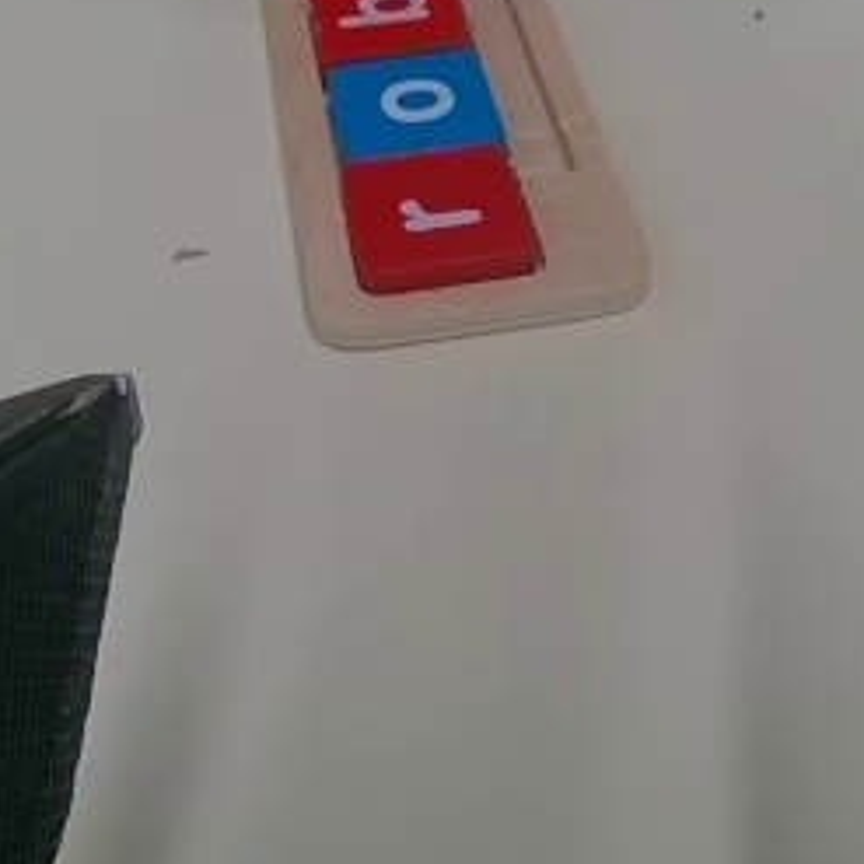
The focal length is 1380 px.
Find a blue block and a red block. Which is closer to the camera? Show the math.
Blue block: pixel (407, 106), depth ≈ 28.9 cm
Red block: pixel (438, 222), depth ≈ 26.2 cm
Depths: 26.2 < 28.9
Closer: red block
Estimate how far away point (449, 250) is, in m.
0.257
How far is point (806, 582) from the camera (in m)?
0.214
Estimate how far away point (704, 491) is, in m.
0.226
